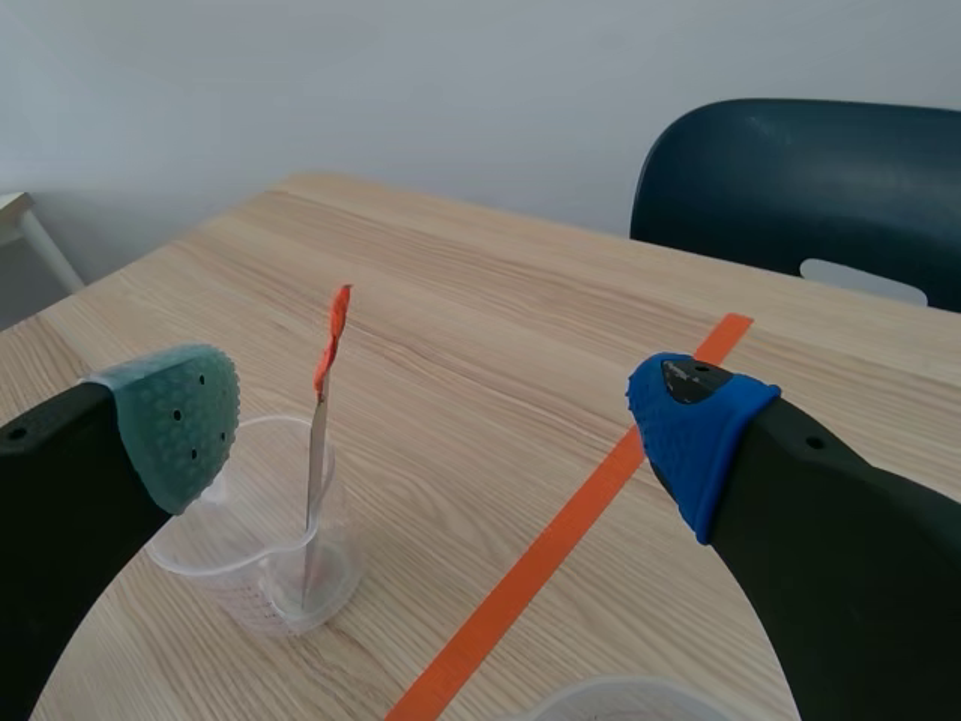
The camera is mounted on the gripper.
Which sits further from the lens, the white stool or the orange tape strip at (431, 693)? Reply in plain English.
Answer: As for the orange tape strip at (431, 693) and the white stool, the farther away is the white stool.
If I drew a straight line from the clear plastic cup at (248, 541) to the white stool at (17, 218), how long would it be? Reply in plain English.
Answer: The clear plastic cup at (248, 541) and the white stool at (17, 218) are 1.06 m apart.
